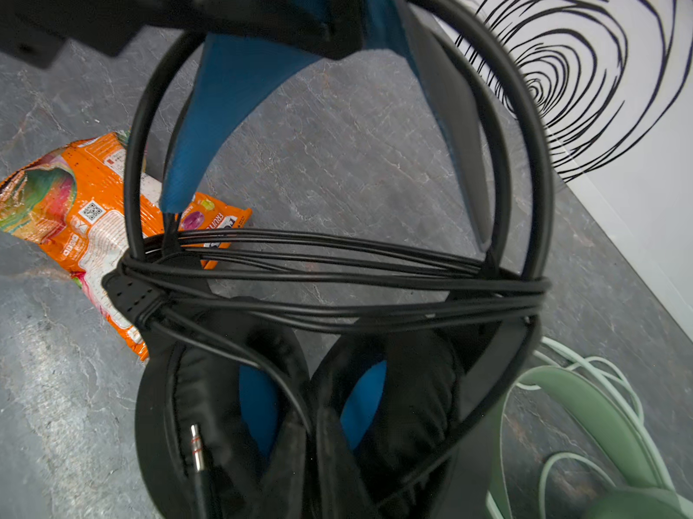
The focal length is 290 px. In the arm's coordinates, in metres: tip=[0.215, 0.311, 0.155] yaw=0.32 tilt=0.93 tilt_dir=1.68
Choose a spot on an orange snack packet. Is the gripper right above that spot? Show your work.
Orange snack packet: at (57, 204)
Where the gripper would land: (306, 423)
Offset right in the image ≈ -0.142 m
Offset up in the image ≈ 0.118 m
Image right, in the arm's axes = (cos(yaw), sin(yaw)) = (cos(0.32), sin(0.32)) = (0.949, 0.315)
Image up, in the arm's axes = (-sin(yaw), cos(yaw)) = (-0.315, 0.949)
Move = offset right × image right + offset up × image up = -0.142 × (0.949, 0.315) + 0.118 × (-0.315, 0.949) = (-0.172, 0.067) m
New position = tip + move = (0.215, 0.311) + (-0.172, 0.067) = (0.043, 0.378) m
Distance to move = √((-0.172)² + 0.067²) = 0.185 m
Lined up (within 0.02 m)? 0.185 ≥ 0.02, so no
